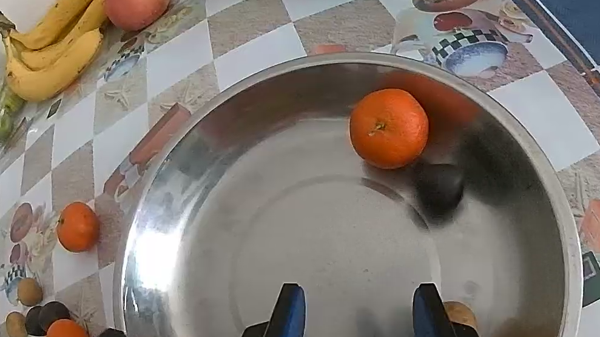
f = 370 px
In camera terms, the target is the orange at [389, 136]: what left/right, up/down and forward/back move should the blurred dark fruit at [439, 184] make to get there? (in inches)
left by 1.0, up by 0.9, back by 0.2
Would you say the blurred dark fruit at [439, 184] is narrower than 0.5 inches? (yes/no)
no
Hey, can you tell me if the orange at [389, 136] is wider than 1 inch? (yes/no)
yes
